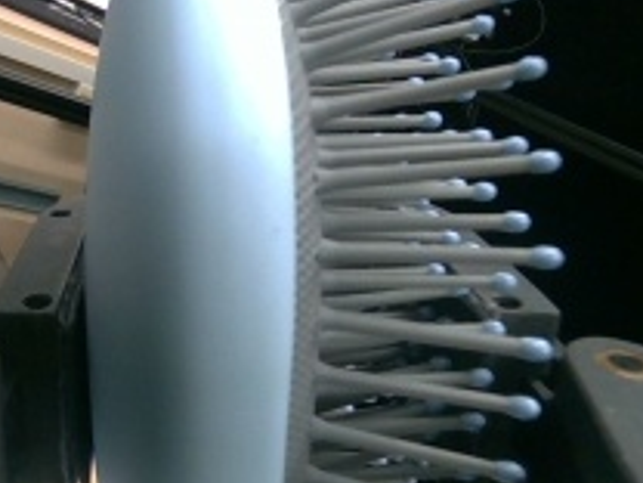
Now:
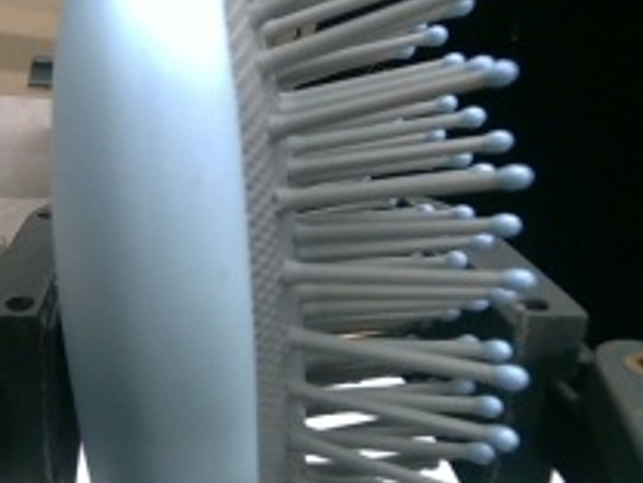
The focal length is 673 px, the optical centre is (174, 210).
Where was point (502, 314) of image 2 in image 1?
on the gripper
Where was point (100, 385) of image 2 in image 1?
on the gripper
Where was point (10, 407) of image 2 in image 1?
on the gripper
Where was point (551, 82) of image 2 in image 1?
hidden
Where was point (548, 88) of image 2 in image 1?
hidden
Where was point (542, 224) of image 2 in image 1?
hidden
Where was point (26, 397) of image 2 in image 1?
on the gripper
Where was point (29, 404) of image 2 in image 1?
on the gripper
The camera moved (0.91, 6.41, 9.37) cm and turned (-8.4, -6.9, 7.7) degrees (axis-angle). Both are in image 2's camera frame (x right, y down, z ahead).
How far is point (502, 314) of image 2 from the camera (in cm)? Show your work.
In image 1: it moves with the camera, so can't triangulate
Depth ≈ 8.2 cm
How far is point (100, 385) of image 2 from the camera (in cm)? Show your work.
In image 1: it moves with the camera, so can't triangulate
Depth ≈ 6.8 cm
